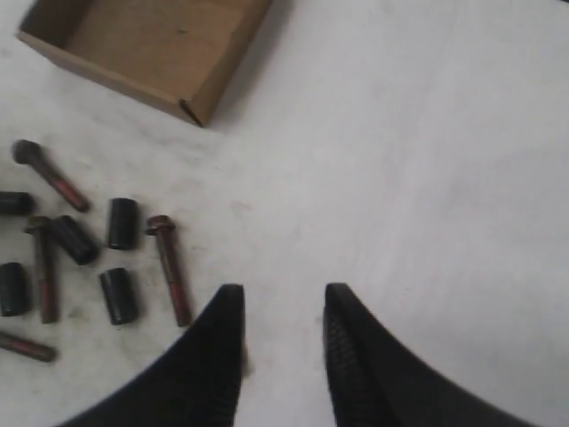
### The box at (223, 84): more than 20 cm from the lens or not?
yes

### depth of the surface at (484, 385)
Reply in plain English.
The surface at (484, 385) lies at roughly 25.3 cm from the camera.

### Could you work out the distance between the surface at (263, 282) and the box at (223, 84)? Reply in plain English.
The actual distance between the surface at (263, 282) and the box at (223, 84) is close to 15.2 cm.

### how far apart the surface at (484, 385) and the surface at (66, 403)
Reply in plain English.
distance from the surface at (484, 385) to the surface at (66, 403) is roughly 26.3 cm

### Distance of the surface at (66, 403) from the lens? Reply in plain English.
Relative to the camera, the surface at (66, 403) sits at a depth of 28.8 cm.

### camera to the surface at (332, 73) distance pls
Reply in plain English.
The surface at (332, 73) is at a depth of 32.9 cm.

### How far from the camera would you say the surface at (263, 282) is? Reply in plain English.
The surface at (263, 282) lies at roughly 29.1 cm from the camera.

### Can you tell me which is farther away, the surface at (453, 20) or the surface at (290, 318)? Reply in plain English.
Between the surface at (453, 20) and the surface at (290, 318), the object deeper in the scene is the surface at (453, 20).

